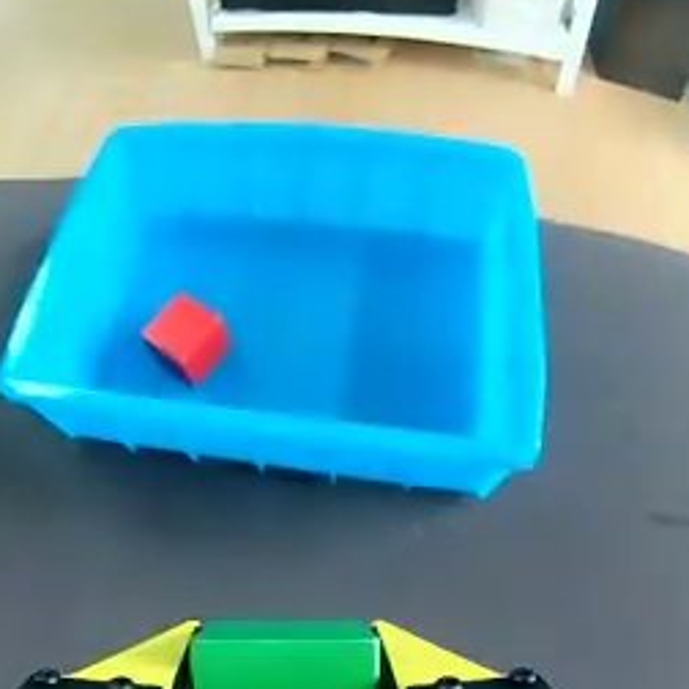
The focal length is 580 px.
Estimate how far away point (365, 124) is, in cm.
136.5
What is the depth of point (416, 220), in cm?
31.3
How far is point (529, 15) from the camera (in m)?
1.231
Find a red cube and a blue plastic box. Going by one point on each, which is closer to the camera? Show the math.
Red cube: at (187, 332), depth ≈ 27.6 cm
Blue plastic box: at (370, 263), depth ≈ 32.0 cm
Comparison: 27.6 < 32.0
Answer: red cube
